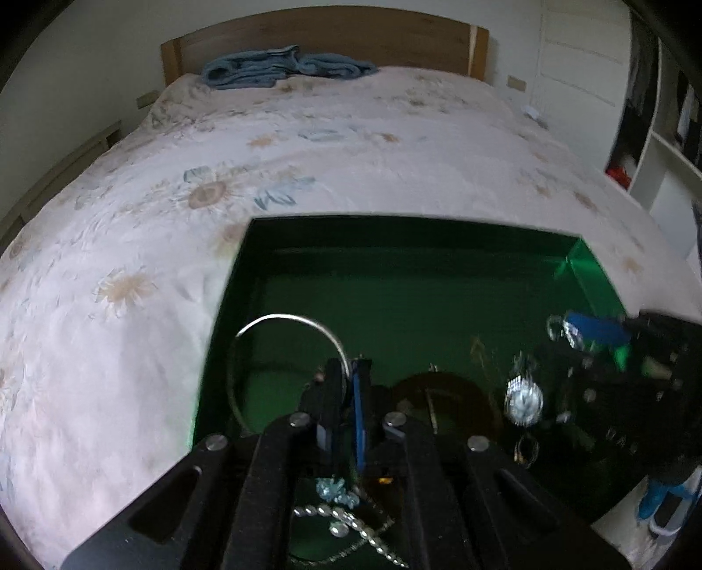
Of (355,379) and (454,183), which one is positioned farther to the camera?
(454,183)

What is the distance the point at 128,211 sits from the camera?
0.270 m

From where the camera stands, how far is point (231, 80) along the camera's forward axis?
30.57 inches

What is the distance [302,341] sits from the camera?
0.507 feet

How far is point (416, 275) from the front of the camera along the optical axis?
188mm

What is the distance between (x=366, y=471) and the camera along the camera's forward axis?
6.1 cm

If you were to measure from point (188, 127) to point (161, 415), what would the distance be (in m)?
0.861

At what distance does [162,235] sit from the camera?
22.4 cm

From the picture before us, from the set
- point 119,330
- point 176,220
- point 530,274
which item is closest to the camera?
point 119,330

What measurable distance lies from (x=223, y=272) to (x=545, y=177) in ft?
1.611

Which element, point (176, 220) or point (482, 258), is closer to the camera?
point (482, 258)

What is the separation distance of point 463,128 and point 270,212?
0.511 metres

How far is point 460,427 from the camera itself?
4.74 inches

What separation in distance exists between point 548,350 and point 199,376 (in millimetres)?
225

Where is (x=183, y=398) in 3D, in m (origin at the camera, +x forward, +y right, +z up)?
(0.125, -0.094, -0.059)

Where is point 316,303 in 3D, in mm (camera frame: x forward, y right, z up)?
(172, -20, -5)

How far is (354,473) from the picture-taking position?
4.08 inches

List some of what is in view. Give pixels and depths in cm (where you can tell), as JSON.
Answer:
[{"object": "thin silver hoop", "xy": [281, 317]}, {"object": "watch", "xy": [521, 401], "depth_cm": 11.5}, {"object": "folded blue towel", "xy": [284, 68], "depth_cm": 80.5}, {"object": "green tray", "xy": [395, 232], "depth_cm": 19.1}]
